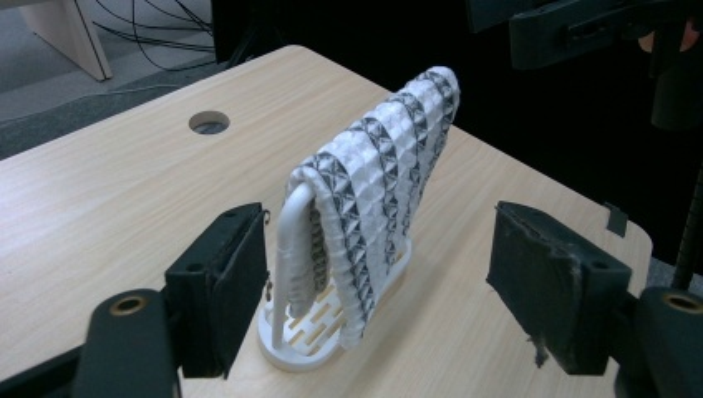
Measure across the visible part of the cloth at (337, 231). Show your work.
True span: about 13.6 cm
Opposite edges: (304, 315), (394, 94)
Apparent span = sqrt((394 - 304)^2 + (315 - 94)^2) = 239 px
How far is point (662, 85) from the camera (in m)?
0.244
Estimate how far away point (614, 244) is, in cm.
42.0
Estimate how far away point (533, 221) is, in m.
0.085
